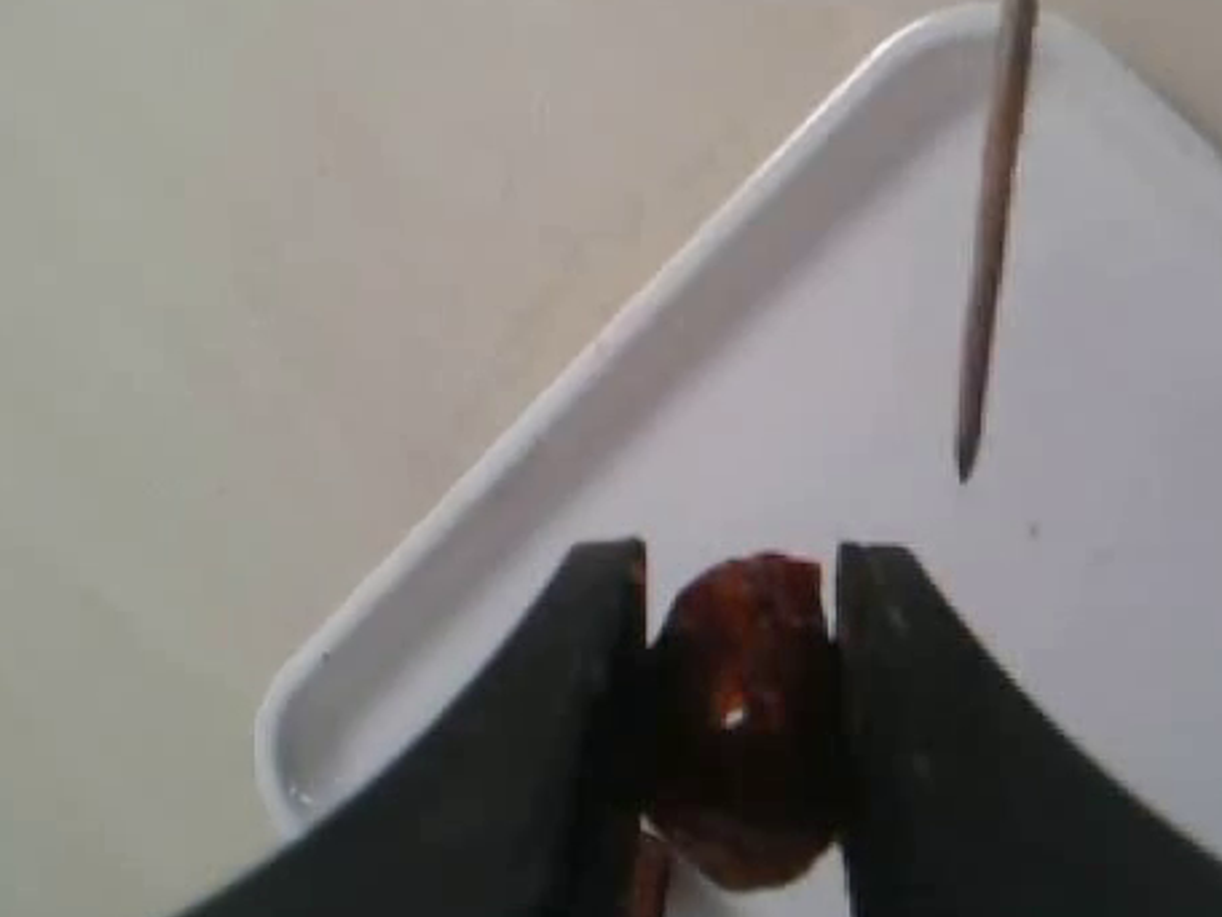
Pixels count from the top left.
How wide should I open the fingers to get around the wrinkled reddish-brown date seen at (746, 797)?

1.6 centimetres.

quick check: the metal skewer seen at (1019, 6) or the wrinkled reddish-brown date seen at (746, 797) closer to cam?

The wrinkled reddish-brown date.

